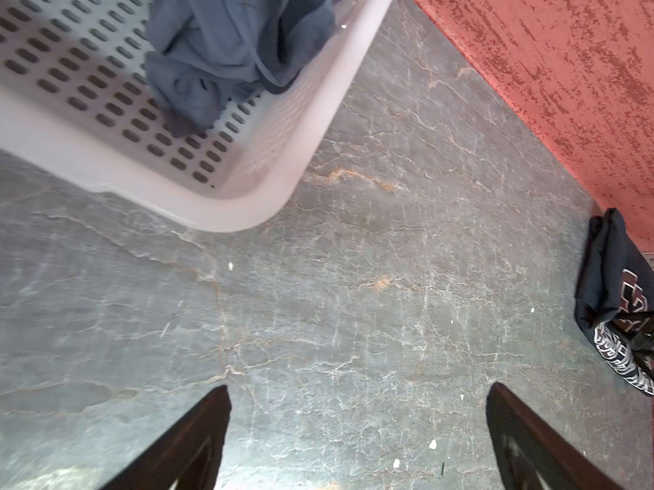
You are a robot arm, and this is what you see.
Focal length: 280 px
To be aimed dead at the grey cloth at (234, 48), I should move in my camera view up.
From the hand's current position, the grey cloth is to the left.
The fingertips would draw even with the white perforated basket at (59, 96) after a forward move of 13.2 centimetres.
In the wrist camera view, aligning the jaws with the white perforated basket takes a move of 19.0 centimetres to the left and 8.7 centimetres up.
The gripper's remaining advance to be level with the grey cloth is 15.2 centimetres.
